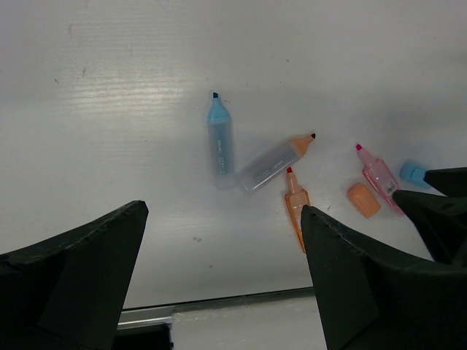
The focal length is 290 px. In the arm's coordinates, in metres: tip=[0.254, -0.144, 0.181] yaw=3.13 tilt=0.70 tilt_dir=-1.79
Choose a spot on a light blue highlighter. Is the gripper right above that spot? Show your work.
Light blue highlighter: pixel (220, 122)
Going straight down, the gripper lands at: (201, 161)
Offset right in the image ≈ 0.019 m
Offset up in the image ≈ 0.042 m
Image right, in the arm's axes = (cos(yaw), sin(yaw)) = (cos(3.13), sin(3.13)) = (-1.000, 0.012)
Image up, in the arm's axes = (-sin(yaw), cos(yaw)) = (-0.012, -1.000)
Move = offset right × image right + offset up × image up = 0.019 × (-1.000, 0.012) + 0.042 × (-0.012, -1.000) = (-0.020, -0.042) m
Goal = tip + move = (0.254, -0.144) + (-0.020, -0.042) = (0.234, -0.186) m
Length of the move = √((-0.020)² + (-0.042)²) = 0.047 m
Lined up (within 0.02 m)? 0.047 ≥ 0.02, so no
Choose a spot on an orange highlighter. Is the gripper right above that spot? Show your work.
Orange highlighter: pixel (297, 198)
Going straight down, the gripper lands at: (201, 161)
Offset right in the image ≈ 0.109 m
Offset up in the image ≈ -0.044 m
Image right, in the arm's axes = (cos(yaw), sin(yaw)) = (cos(3.13), sin(3.13)) = (-1.000, 0.012)
Image up, in the arm's axes = (-sin(yaw), cos(yaw)) = (-0.012, -1.000)
Move = offset right × image right + offset up × image up = 0.109 × (-1.000, 0.012) + (-0.044) × (-0.012, -1.000) = (-0.108, 0.045) m
Goal = tip + move = (0.254, -0.144) + (-0.108, 0.045) = (0.146, -0.099) m
Length of the move = √((-0.108)² + 0.045²) = 0.117 m
Lined up (within 0.02 m)? 0.117 ≥ 0.02, so no
